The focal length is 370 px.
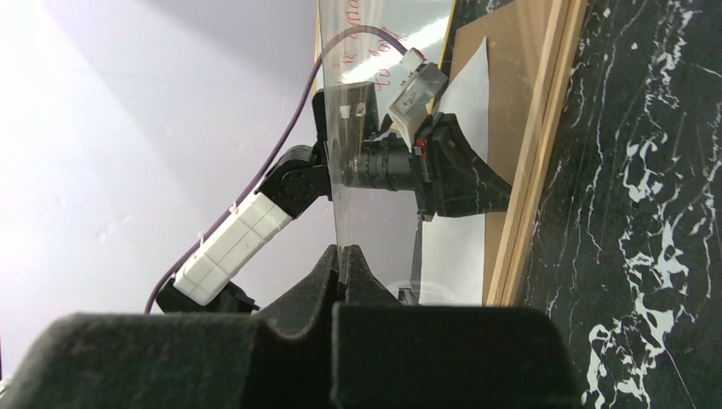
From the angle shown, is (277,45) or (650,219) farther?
(277,45)

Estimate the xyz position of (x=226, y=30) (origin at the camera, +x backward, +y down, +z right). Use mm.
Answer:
(-778, -378, -288)

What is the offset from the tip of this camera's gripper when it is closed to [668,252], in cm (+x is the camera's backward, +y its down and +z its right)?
(-6.9, 0.9, 19.2)

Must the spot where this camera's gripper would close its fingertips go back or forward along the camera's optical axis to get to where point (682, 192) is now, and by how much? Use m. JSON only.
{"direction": "forward", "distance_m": 0.064}

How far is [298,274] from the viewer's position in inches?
35.42

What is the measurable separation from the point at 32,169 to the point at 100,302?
33.4cm

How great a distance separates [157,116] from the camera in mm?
807

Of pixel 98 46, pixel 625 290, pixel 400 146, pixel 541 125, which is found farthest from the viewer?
pixel 98 46

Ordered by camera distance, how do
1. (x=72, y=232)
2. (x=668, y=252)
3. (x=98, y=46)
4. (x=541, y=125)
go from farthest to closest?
(x=72, y=232) → (x=98, y=46) → (x=541, y=125) → (x=668, y=252)

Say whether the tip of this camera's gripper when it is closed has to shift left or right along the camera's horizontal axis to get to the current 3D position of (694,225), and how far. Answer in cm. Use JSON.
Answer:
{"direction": "right", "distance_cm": 19.4}

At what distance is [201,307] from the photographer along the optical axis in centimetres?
47.3

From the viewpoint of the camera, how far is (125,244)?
2.810ft

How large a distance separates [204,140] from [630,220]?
2.646ft

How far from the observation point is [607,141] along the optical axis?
0.274 meters

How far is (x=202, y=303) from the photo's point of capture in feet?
1.557

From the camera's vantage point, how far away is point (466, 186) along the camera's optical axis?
0.384m

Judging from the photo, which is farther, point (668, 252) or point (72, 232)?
point (72, 232)

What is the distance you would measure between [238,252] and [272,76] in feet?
1.628

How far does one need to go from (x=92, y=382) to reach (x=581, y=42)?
0.385 meters

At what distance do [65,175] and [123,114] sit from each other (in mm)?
193

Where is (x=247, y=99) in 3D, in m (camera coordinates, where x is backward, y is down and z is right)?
(-0.817, -0.242, -0.254)

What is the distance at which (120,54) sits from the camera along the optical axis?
76.9 cm

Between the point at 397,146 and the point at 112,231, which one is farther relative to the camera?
the point at 112,231

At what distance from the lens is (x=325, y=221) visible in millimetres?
883

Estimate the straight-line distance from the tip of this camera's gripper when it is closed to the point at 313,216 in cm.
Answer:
73.6

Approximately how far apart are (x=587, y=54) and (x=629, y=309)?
0.204 metres

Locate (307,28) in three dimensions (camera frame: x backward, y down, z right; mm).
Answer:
(-792, -387, -116)
